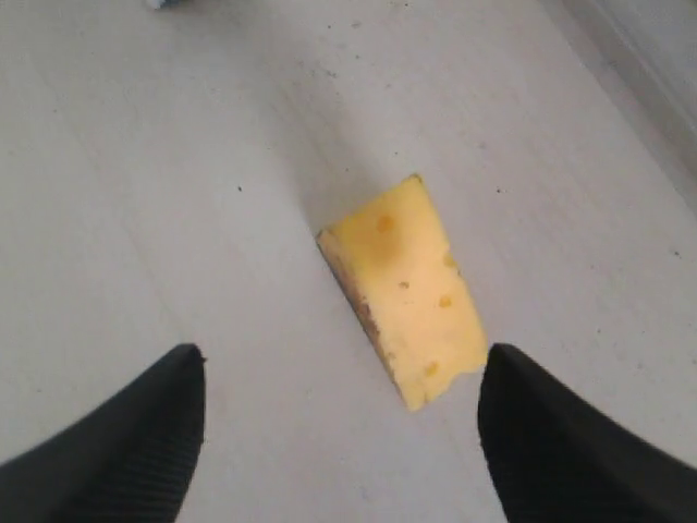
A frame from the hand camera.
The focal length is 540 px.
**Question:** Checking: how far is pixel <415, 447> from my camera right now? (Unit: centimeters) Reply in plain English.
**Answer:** The z-distance from the camera to pixel <415, 447> is 17.7cm.

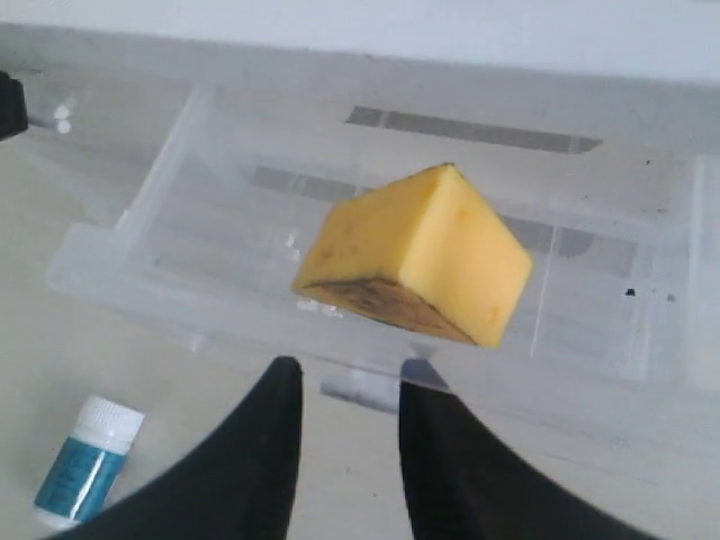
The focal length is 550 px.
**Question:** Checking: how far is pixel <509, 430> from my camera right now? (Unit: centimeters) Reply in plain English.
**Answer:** The z-distance from the camera to pixel <509, 430> is 29.2cm.

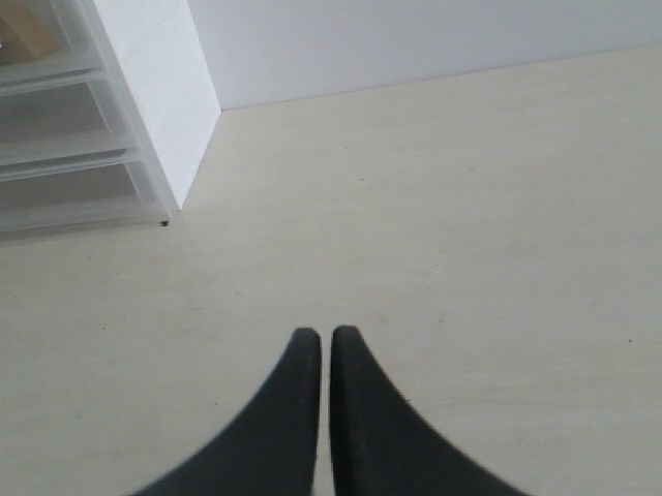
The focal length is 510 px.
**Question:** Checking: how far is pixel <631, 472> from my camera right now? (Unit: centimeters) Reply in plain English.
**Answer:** The z-distance from the camera to pixel <631, 472> is 24.0cm.

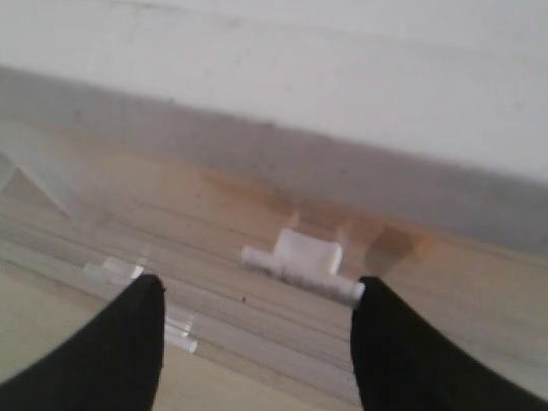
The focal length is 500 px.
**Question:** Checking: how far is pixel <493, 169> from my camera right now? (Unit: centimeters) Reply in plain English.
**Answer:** The z-distance from the camera to pixel <493, 169> is 5.9cm.

